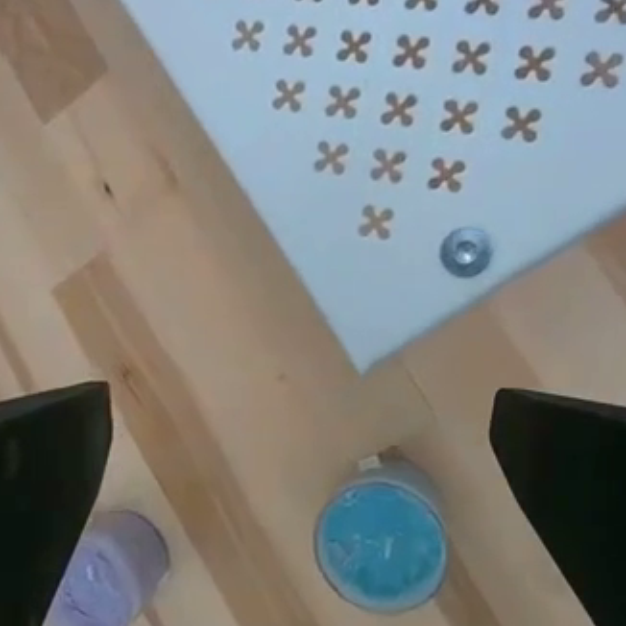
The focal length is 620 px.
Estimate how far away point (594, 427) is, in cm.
8.7
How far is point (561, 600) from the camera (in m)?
0.26
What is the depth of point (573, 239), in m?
0.11
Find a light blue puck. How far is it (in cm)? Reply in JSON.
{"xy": [379, 546], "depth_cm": 24.1}
